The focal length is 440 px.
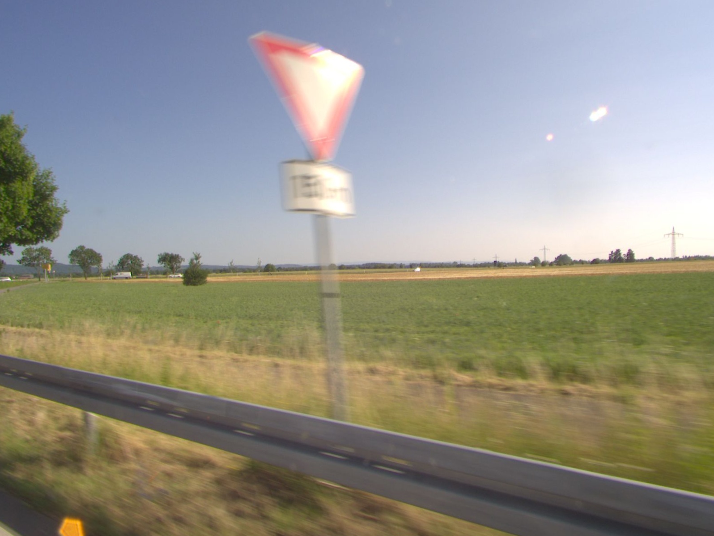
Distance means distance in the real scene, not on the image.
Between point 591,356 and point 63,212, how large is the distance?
2115cm

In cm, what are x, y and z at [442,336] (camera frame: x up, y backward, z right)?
(-223, -1478, 292)

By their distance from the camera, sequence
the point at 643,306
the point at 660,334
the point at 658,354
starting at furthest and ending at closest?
the point at 643,306, the point at 660,334, the point at 658,354

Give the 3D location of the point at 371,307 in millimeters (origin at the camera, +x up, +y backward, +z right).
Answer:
(-2270, -26314, 929)

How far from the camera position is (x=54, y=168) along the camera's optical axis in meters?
20.1

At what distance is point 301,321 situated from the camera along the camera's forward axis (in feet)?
69.2

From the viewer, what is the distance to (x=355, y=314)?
2348 centimetres

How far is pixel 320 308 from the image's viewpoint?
88.0ft

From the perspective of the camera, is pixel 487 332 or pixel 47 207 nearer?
pixel 487 332

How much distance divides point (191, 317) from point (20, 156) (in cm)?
1159

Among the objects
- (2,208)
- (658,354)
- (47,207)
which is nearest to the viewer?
(658,354)

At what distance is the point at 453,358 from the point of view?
10.8 m

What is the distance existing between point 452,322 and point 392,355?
21.6 feet

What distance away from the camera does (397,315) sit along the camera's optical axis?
21.8 metres

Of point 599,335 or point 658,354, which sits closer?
point 658,354

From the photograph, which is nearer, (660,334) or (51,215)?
(660,334)

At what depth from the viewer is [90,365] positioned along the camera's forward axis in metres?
6.89

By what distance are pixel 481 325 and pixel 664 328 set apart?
19.8 feet

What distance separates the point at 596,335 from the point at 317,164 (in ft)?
45.1

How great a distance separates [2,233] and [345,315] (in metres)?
14.0

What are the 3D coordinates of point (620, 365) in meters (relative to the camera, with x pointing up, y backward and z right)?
(-1.91, -8.82, 5.41)

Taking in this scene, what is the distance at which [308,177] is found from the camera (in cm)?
270

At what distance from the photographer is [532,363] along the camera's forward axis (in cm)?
980
